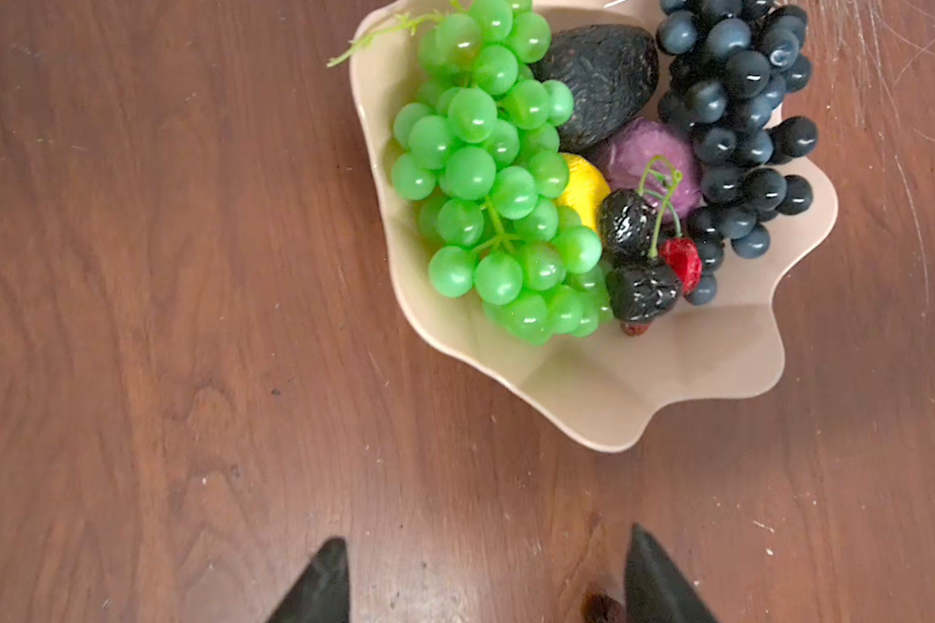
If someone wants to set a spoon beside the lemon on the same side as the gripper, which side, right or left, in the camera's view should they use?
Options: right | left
left
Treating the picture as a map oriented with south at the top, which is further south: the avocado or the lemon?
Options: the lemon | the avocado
the avocado
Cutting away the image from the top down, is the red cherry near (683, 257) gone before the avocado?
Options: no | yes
no
